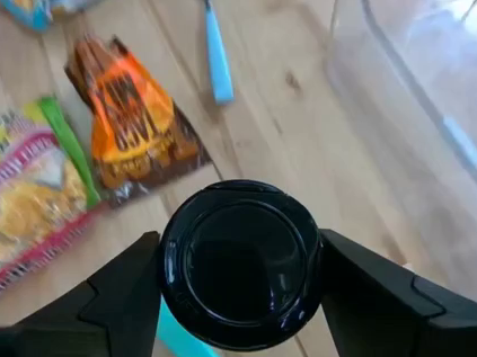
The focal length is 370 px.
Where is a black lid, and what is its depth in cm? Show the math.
Position in the image: (239, 242)
Endpoints: (238, 180), (241, 349)
Apparent size = √((241 − 238)² + (349 − 180)²) = 169 px
Actual size ≈ 4.3 cm
Distance = focal length × actual size ÷ apparent size = 370 × 4.3 ÷ 169 = 9.4 cm
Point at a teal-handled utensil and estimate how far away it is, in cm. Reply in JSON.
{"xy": [221, 82], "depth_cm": 27.9}
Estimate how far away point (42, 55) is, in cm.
31.0
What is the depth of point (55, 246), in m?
0.230
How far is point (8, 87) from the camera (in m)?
0.300
